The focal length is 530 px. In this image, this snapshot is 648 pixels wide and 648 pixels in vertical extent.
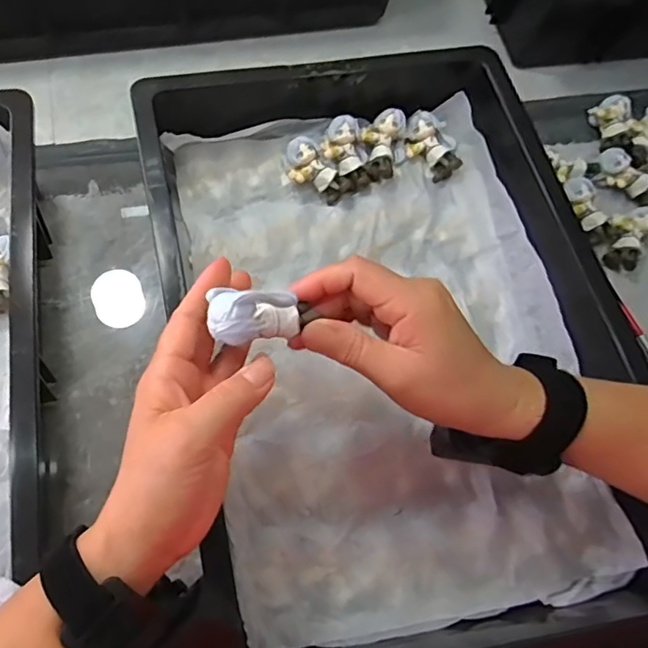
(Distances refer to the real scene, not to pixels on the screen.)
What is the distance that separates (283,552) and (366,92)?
0.407 meters

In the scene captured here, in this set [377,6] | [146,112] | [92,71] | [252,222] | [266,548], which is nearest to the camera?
[266,548]

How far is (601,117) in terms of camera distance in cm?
58.6

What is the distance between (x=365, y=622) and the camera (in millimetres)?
343

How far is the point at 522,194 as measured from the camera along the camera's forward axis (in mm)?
466

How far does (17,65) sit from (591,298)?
557 mm

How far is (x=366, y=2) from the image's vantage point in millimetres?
583

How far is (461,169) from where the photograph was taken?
20.25 inches

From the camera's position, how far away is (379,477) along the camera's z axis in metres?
0.386

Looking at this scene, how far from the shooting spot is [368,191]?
493mm

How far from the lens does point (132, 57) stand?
1.750 ft

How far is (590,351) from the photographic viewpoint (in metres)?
0.418

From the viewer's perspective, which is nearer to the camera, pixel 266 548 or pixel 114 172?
pixel 266 548

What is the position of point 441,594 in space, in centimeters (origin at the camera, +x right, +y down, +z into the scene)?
(7.1, 17.7, 36.0)

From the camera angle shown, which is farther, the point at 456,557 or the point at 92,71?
the point at 92,71

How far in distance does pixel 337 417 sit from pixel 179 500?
0.595 feet

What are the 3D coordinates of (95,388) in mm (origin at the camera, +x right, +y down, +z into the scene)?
(-184, 52, 389)

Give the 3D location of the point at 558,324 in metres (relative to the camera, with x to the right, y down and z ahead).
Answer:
(0.164, 0.002, 0.438)

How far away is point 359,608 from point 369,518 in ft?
0.189

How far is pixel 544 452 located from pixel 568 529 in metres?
0.107

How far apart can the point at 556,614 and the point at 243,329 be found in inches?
11.07

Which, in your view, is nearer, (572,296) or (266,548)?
(266,548)

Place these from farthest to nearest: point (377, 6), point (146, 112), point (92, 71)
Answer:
point (377, 6) > point (92, 71) > point (146, 112)
